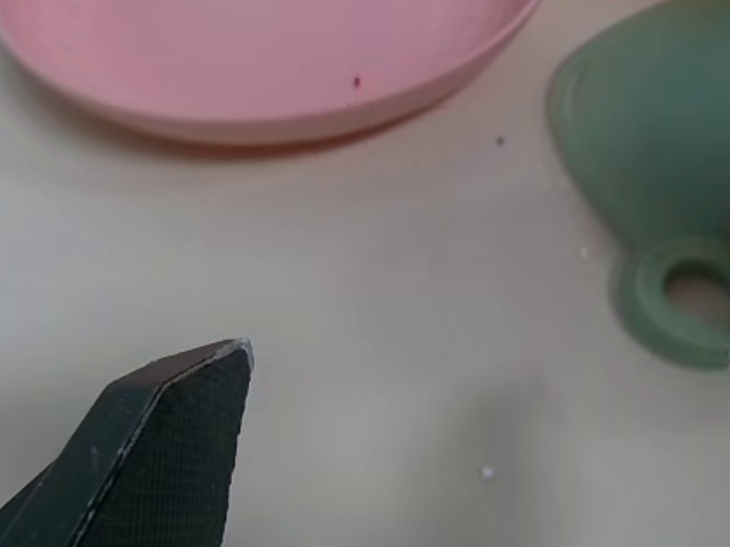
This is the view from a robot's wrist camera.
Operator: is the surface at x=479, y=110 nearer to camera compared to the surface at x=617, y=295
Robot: no
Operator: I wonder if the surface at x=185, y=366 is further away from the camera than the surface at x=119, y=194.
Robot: no
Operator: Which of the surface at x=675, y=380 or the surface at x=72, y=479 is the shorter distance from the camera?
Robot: the surface at x=72, y=479
